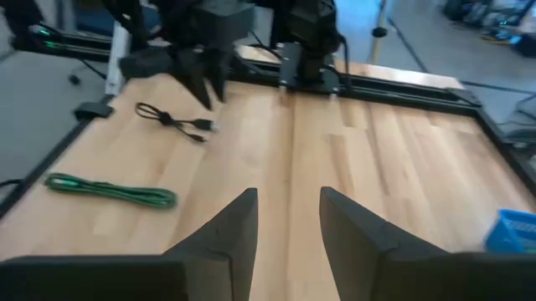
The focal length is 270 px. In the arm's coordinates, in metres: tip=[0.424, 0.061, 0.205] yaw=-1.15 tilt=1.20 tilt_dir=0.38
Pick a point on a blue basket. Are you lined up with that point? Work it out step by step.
Blue basket: pixel (511, 239)
Spot straight below the gripper: below the image
Error right in the image ≈ 0.286 m
Error up in the image ≈ 0.094 m
Image right, in the arm's axes = (cos(yaw), sin(yaw)) = (cos(-1.15), sin(-1.15)) = (0.408, -0.913)
Image up, in the arm's axes = (-sin(yaw), cos(yaw)) = (0.913, 0.408)
Move = error right · image right + error up · image up = 0.286 · (0.408, -0.913) + 0.094 · (0.913, 0.408) = (0.203, -0.223) m
Goal = tip + move = (0.424, 0.061) + (0.203, -0.223) = (0.627, -0.162) m
Distance to move = √(0.203² + (-0.223)²) = 0.302 m
Lined up (within 0.02 m)? 0.302 ≥ 0.02, so no
